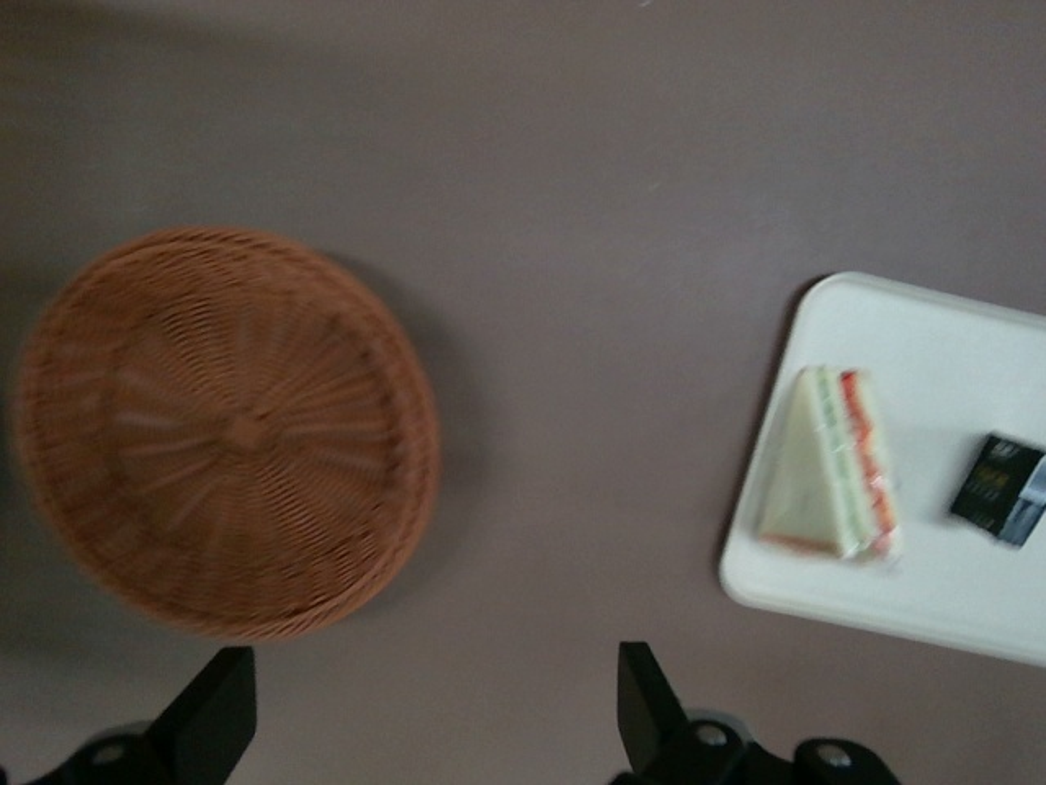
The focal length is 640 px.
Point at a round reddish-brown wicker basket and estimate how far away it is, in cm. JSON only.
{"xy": [221, 429], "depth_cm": 47.5}
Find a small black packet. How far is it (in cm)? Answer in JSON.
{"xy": [999, 488], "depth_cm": 46.1}
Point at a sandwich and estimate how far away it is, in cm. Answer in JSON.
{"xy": [834, 468], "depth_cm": 43.0}
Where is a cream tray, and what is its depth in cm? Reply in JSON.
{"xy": [932, 352], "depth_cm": 47.4}
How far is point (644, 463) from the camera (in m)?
0.49
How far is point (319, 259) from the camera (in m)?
0.41
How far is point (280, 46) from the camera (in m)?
0.44
